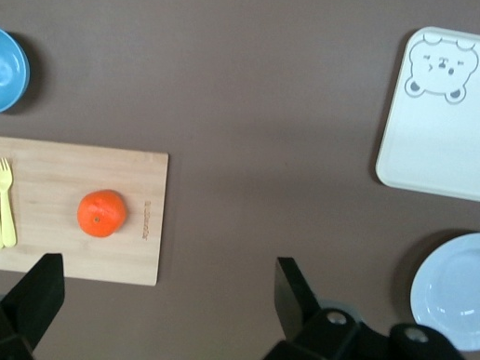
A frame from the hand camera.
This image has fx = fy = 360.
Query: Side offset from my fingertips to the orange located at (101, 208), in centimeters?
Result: 13.2 cm left.
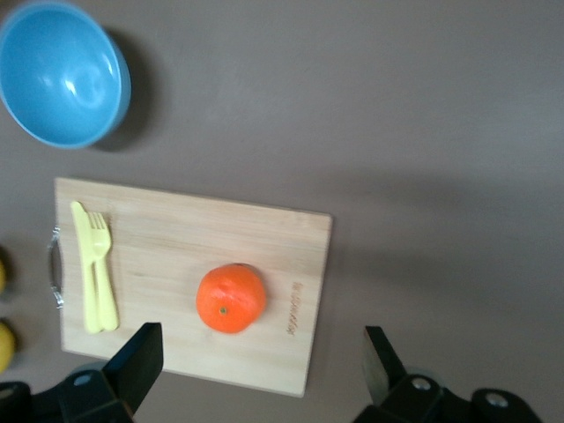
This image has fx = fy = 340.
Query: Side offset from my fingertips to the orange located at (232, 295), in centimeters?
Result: 4.5 cm left.
